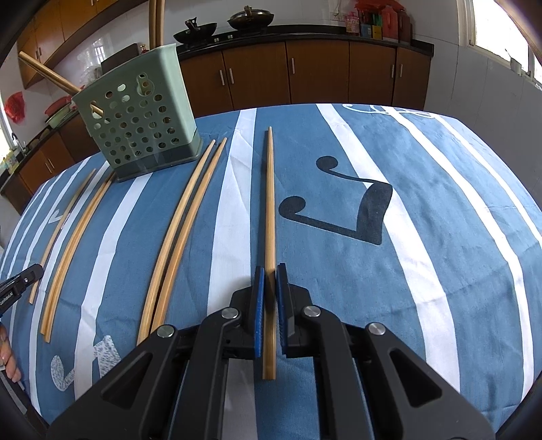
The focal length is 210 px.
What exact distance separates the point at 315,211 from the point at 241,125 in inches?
7.47

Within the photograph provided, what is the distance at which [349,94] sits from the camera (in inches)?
45.45

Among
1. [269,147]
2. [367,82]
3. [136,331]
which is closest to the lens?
[136,331]

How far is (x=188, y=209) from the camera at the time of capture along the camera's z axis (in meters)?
0.175

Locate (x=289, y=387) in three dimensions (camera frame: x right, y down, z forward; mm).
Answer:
(10, 87, 83)

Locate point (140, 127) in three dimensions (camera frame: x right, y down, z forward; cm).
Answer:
(-14.3, -10.2, 18.0)

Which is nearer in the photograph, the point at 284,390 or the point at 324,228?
the point at 284,390

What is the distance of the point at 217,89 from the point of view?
3.500 feet

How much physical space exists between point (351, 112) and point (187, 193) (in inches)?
10.75

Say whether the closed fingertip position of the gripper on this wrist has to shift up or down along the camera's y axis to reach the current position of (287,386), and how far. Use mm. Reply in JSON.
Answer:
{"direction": "down", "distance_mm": 50}

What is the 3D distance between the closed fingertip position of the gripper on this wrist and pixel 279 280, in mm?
27

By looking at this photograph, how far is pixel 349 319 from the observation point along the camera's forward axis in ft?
0.340

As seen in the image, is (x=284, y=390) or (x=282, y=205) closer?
(x=284, y=390)

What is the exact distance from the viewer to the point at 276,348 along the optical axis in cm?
9.8

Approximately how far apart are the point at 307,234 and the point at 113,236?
7.12 inches

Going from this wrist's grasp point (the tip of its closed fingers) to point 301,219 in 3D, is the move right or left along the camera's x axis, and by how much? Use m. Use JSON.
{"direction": "right", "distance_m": 0.022}

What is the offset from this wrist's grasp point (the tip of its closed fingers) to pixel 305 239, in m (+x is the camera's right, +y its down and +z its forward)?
(0.022, -0.023, 0.013)

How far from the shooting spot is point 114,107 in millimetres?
151

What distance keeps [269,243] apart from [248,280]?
0.028 m

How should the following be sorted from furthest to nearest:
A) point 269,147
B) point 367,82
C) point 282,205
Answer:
point 367,82 → point 269,147 → point 282,205

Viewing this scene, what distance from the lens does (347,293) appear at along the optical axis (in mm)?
114

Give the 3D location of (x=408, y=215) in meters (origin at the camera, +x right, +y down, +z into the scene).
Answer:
(0.112, -0.004, 0.145)

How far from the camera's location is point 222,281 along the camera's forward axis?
0.128 m

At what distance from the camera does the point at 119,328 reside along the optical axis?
10.6cm

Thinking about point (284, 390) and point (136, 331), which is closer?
point (284, 390)

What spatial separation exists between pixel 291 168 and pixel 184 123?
12.5cm

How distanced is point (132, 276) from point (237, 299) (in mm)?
102
